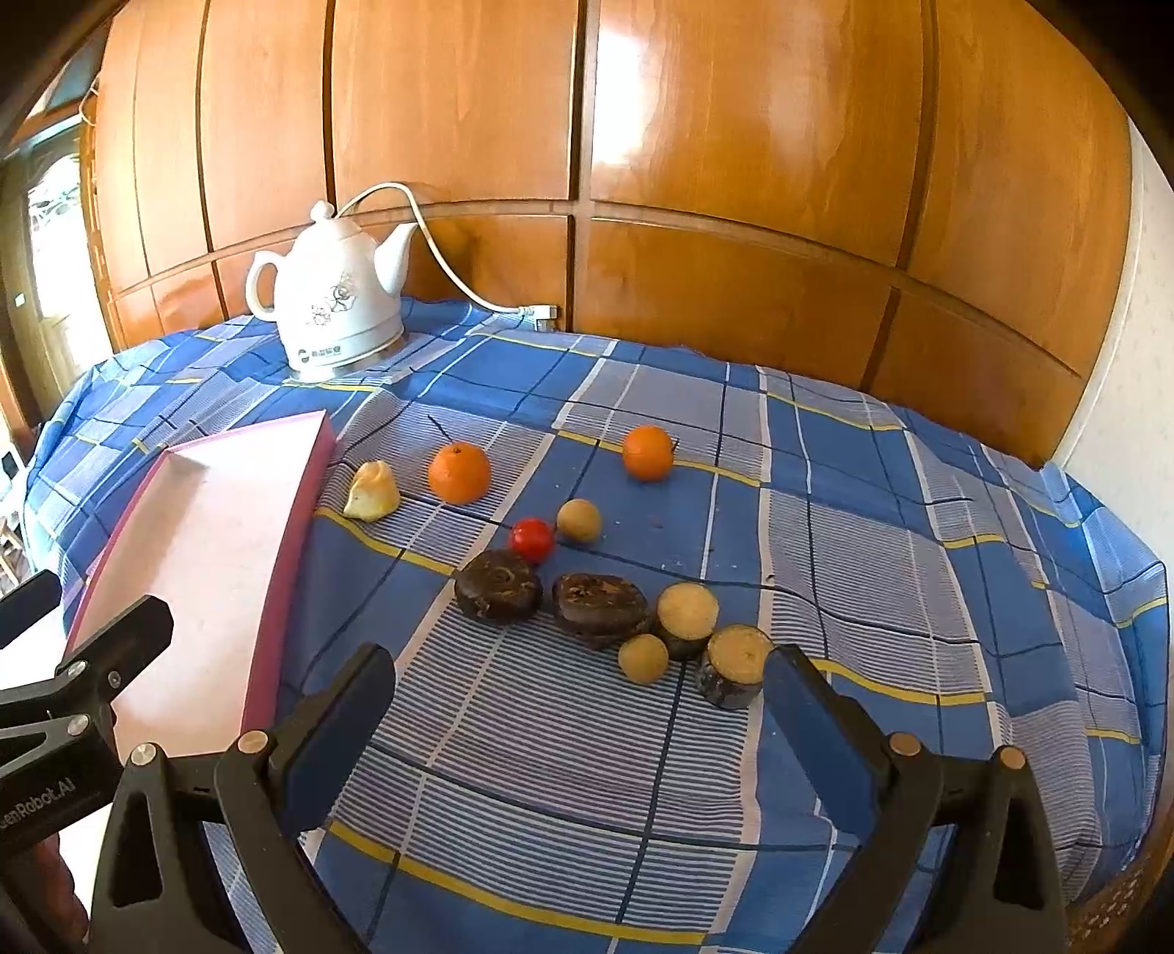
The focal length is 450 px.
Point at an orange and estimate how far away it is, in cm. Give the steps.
Location: (458, 472)
Endpoints: (428, 473), (491, 473)
Apparent size = 491 − 428 = 63 px
True size ≈ 4.1 cm
Depth = focal length × true size / apparent size = 450 × 4.1 / 63 = 29.3 cm
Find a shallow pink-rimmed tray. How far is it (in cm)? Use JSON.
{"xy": [210, 534], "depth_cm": 25.2}
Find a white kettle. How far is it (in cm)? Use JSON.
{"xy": [336, 289], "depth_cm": 37.1}
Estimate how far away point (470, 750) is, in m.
0.175
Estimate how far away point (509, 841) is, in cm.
14.3
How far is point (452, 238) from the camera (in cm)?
49.3
